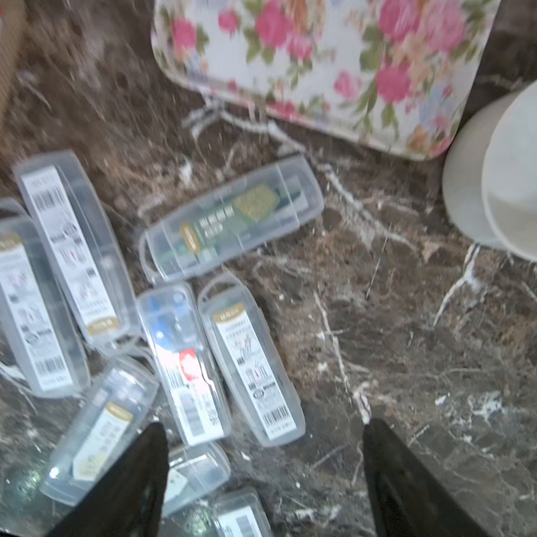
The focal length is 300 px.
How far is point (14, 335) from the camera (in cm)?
22.1
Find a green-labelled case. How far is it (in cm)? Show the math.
Location: (232, 218)
Endpoints: (140, 264), (316, 180)
Span in pixels = sqrt((316 - 140)^2 + (264 - 180)^2) = 195 px
Actual span ≈ 14.4 cm
Distance = focal length * actual span / span in pixels = 300 * 14.4 / 195 = 22.2 cm
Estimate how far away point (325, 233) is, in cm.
23.8
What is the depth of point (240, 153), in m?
0.224
